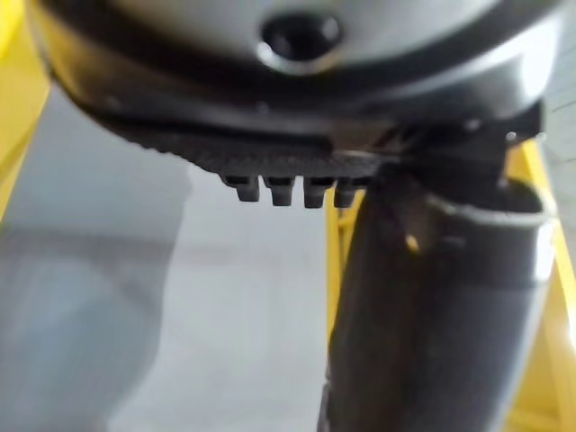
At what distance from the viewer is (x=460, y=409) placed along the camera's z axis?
0.166 ft

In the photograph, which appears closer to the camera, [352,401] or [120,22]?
[120,22]

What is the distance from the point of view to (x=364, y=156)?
5.7cm

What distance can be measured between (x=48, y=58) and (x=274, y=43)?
4.4 cm

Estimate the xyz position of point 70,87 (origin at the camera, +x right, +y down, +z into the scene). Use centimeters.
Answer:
(-4.5, -2.8, 5.2)

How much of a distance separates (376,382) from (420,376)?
11 mm

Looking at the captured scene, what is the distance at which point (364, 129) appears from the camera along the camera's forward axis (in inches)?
2.06

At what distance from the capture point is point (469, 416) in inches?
1.99

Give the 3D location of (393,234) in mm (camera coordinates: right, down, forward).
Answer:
(19, 1, 55)

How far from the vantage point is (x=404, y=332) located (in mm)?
52

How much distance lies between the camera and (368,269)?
0.060 metres

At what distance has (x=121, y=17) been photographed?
1.71 inches

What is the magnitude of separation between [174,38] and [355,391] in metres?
0.080

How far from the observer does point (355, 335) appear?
0.063 meters

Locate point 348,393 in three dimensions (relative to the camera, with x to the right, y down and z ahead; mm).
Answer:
(12, 39, 65)

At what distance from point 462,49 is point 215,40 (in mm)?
42

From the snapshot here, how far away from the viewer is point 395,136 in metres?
0.053

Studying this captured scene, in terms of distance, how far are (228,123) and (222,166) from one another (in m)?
0.021

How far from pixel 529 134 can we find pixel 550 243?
0.023m
